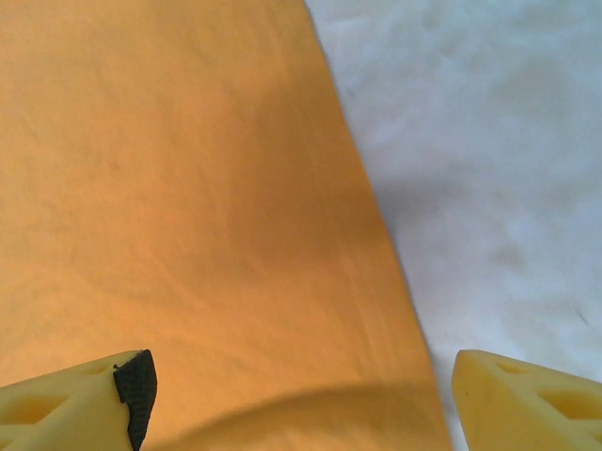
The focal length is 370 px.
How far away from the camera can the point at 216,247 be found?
18.0 centimetres

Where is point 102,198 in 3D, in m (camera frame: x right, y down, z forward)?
(-0.108, -0.017, 0.199)

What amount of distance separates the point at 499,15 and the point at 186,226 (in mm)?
171

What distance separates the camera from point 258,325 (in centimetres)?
17.2

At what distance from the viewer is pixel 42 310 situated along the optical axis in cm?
20.2

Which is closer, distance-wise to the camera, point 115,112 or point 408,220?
point 408,220

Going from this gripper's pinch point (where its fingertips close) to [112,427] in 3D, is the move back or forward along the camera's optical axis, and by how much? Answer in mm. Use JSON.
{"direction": "back", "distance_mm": 18}

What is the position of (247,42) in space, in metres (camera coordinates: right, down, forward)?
(-0.027, -0.094, 0.186)

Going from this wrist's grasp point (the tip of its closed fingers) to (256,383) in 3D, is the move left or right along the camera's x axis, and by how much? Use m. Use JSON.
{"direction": "left", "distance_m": 0.021}

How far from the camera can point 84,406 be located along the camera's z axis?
66mm

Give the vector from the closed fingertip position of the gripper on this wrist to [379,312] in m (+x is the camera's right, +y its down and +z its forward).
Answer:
(0.033, 0.000, 0.066)

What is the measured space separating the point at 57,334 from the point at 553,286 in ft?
0.79

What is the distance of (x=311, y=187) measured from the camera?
0.17 metres

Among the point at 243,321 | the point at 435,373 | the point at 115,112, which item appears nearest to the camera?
the point at 435,373

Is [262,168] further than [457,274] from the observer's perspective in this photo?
Yes

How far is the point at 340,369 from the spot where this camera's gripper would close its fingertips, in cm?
7.4

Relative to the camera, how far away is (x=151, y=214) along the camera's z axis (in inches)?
7.50

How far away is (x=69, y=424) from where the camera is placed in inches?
2.45

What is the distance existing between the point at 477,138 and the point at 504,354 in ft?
0.29

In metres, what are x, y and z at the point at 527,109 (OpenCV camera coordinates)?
(0.094, -0.050, 0.151)

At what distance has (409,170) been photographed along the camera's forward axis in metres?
0.16

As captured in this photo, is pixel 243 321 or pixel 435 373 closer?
pixel 435 373

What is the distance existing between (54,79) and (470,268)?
247mm

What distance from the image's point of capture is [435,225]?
156 millimetres

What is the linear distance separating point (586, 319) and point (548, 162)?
63 mm

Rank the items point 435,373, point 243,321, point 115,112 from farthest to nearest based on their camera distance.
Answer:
point 115,112
point 243,321
point 435,373
